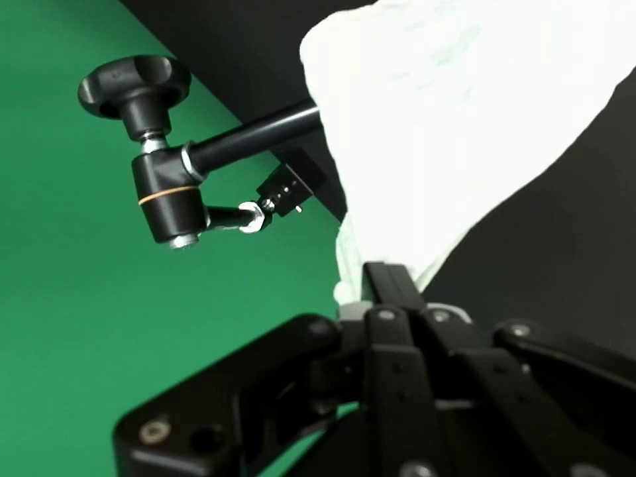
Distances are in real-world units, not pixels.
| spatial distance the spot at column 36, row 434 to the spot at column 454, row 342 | 50.5 centimetres |
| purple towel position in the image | Not in this picture |
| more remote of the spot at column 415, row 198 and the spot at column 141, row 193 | The spot at column 141, row 193 |
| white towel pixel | column 449, row 112 |
